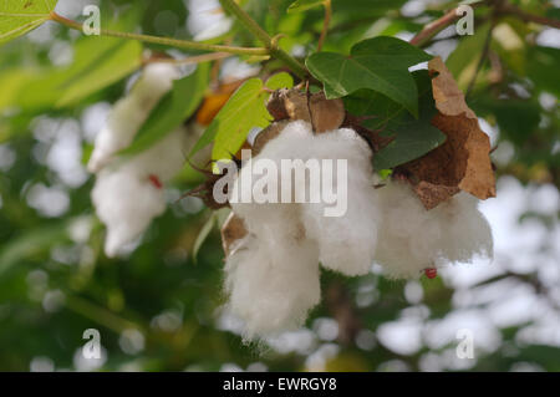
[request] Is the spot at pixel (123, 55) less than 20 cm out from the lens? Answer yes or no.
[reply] no
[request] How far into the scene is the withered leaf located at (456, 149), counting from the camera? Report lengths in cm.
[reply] 27.5 cm
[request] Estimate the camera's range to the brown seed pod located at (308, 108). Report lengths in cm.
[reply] 28.0 cm
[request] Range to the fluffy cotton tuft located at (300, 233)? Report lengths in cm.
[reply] 28.2 cm
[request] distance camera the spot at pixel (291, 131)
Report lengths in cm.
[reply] 27.8 cm
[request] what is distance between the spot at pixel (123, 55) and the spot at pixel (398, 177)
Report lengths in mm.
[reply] 177 mm
